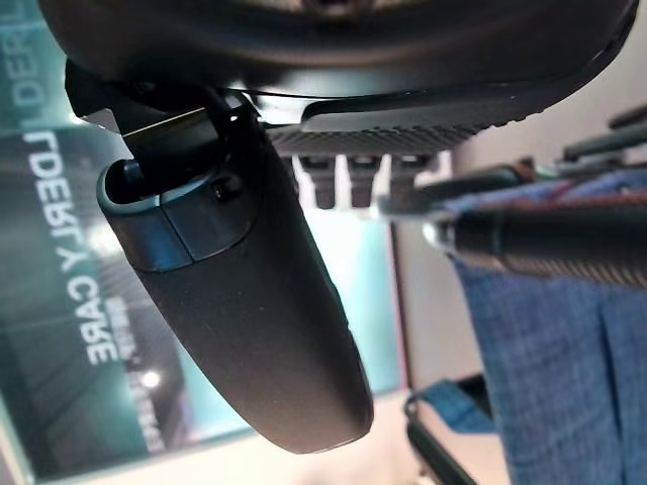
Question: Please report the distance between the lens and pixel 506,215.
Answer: 13.8 centimetres

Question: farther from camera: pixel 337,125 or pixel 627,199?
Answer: pixel 627,199

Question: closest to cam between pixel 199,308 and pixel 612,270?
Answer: pixel 199,308

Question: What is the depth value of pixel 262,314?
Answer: 6.6 centimetres

